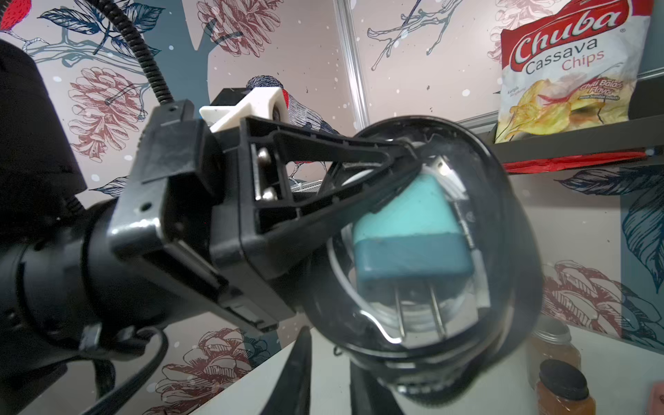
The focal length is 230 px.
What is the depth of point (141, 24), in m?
0.477
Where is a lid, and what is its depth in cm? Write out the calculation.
Pixel: (563, 379)
Endpoints: (559, 396), (570, 364)
Size in pixels = sqrt((570 - 559)**2 + (396 - 364)**2) = 34 px
Physical size ~ 4.0 cm
Distance = focal length * physical size / size in pixels = 230 * 4.0 / 34 = 27.1 cm
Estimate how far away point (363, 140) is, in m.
0.109
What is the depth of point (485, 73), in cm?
51.8
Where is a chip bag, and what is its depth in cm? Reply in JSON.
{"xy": [570, 55], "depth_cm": 34.7}
